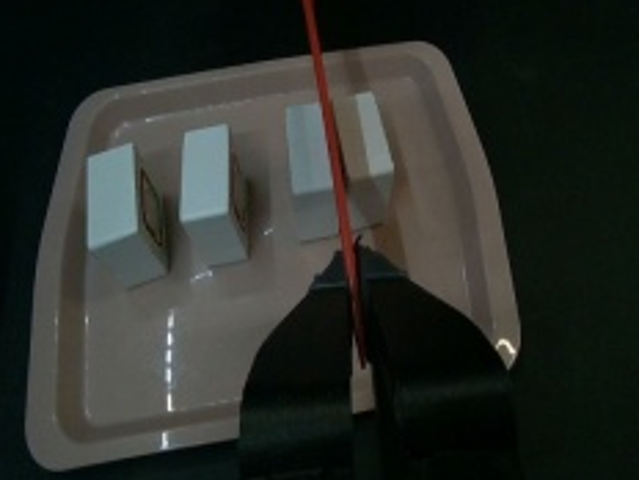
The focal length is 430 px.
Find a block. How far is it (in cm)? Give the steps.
Position in the image: (128, 233)
Edges: (89, 215), (163, 215)
Span in the image = 163 - 89 = 74 px
Real span: about 3.3 cm
Distance = focal length * real span / span in the image = 430 * 3.3 / 74 = 19.2 cm
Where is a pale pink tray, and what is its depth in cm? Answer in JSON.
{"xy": [114, 373], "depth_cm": 18.5}
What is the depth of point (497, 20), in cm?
25.8
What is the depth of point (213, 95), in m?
0.232
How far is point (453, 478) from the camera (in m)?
0.072
